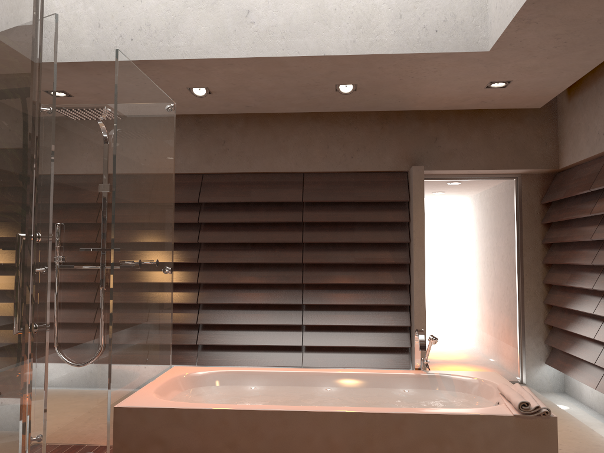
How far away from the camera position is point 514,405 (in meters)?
2.33

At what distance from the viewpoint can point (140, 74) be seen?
2815 millimetres

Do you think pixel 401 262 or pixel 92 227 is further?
pixel 401 262

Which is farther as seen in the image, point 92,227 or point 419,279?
point 419,279

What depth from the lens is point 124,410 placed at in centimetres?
243

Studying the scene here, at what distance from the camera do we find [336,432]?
2.35 meters

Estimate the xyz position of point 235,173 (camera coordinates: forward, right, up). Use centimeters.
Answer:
(507, -65, 51)

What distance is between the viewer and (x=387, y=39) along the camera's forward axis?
3.37m

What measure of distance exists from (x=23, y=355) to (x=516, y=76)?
3754 mm

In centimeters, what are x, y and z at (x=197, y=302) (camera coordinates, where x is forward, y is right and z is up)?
(486, -97, -70)

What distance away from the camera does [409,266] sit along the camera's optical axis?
488cm

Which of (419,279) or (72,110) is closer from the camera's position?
(72,110)

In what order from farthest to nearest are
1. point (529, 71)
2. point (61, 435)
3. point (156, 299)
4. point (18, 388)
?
point (529, 71), point (61, 435), point (156, 299), point (18, 388)

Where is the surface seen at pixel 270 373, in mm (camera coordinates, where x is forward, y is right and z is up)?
(3201, -193, -897)

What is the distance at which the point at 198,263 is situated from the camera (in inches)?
196

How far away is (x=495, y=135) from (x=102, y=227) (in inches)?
138

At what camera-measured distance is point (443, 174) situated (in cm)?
508

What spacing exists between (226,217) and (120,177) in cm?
237

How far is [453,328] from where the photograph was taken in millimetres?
5041

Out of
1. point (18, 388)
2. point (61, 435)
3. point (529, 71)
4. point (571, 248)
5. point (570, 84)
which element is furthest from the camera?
point (571, 248)

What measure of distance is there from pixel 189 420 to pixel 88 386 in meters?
1.28

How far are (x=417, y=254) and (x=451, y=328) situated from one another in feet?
3.19

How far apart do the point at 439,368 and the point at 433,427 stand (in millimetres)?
2839
